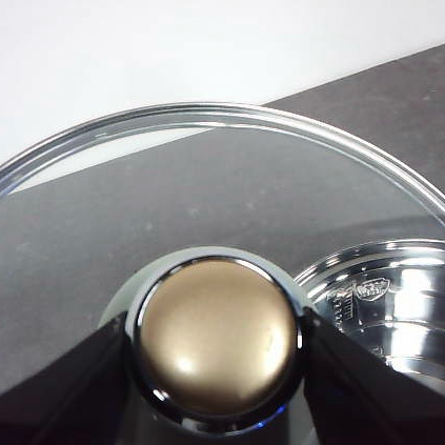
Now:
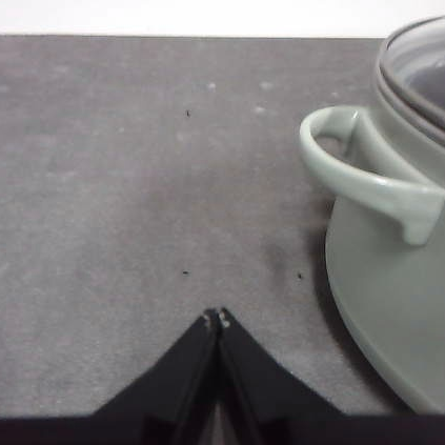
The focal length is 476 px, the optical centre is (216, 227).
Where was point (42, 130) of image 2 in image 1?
[36, 341]
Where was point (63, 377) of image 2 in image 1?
out of view
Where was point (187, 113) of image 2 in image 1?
hidden
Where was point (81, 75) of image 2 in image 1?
[47, 252]
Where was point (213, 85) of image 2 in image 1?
[156, 231]
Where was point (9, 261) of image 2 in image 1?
out of view
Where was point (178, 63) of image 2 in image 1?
[122, 208]
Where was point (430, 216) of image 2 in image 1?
out of view
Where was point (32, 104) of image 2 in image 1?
[19, 308]
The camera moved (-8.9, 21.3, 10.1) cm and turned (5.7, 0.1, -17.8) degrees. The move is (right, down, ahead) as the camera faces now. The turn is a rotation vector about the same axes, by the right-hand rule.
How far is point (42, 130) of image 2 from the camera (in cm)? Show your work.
Same point in image 1: (36, 341)
Lens distortion: small
With the camera's turn undone = (36, 341) rotated by (-5.7, -0.1, 17.8) degrees = (-3, 329)
Parallax in y = 329 − 130 = 199 px
Pixels from centre = 329 − 227 = 102 px
Depth = (focal length × move down − pixels from centre × move ahead) ÷ parallax = (476 × 21.3 − 102 × 10.1) ÷ 199 = (10138.8 − 1030.2) ÷ 199 = 9108.6 ÷ 199 = 45.8 cm
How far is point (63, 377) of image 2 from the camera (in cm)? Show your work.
Same point in image 1: out of view, so can't triangulate
Estimated depth ≈ 24.4 cm
